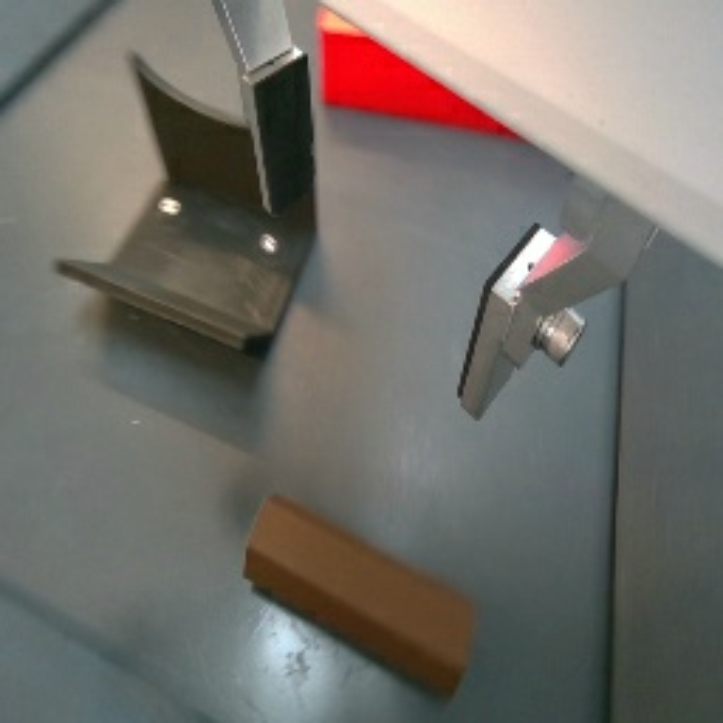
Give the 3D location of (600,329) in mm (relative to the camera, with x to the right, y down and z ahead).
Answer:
(160, -16, 284)

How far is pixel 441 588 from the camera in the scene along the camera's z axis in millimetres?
189

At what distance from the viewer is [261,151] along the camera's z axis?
156 mm

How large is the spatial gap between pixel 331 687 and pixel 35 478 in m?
0.177

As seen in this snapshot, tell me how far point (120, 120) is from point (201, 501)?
26.4 cm

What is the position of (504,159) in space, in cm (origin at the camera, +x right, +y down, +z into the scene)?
(12.0, -12.1, 34.9)

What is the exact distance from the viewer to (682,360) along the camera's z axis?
0.239 meters

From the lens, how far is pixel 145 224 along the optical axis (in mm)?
302

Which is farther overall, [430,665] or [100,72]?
[100,72]

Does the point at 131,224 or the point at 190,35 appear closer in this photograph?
the point at 131,224

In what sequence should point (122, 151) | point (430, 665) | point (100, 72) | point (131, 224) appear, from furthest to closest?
point (100, 72), point (122, 151), point (131, 224), point (430, 665)

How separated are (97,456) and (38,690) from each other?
0.296 ft

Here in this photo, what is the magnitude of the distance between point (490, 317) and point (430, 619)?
11.6cm

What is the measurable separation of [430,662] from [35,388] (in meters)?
0.245

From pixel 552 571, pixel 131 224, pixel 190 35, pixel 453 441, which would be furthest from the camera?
pixel 190 35

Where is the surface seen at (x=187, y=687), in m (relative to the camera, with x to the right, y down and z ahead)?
(-0.075, 0.110, 0.197)

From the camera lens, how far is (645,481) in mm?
223

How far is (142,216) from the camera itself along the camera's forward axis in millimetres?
305

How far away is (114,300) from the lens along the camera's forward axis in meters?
0.283

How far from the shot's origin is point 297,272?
29.0 centimetres

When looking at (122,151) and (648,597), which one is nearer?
(648,597)

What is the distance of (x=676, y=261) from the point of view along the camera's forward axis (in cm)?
27.1

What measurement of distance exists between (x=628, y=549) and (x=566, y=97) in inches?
8.16
